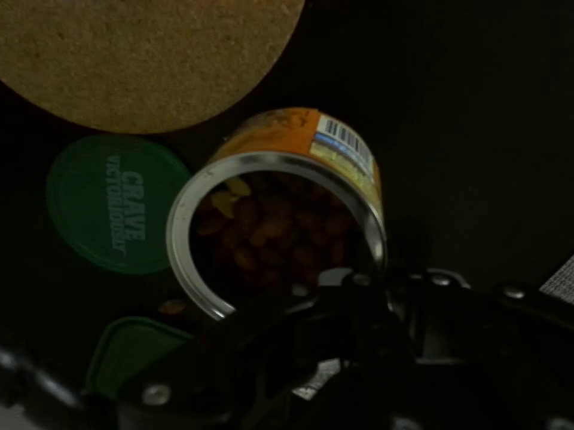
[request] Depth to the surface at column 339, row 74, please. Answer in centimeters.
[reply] 21.8 cm.
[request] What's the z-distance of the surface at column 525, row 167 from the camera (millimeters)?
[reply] 231 mm.
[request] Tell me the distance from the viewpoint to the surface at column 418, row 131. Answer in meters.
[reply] 0.227 m.
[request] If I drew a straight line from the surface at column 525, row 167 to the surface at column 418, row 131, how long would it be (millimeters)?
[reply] 61 mm.
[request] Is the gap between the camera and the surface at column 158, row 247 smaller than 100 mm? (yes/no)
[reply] No.
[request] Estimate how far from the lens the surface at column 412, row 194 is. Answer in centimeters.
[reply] 24.2 cm.
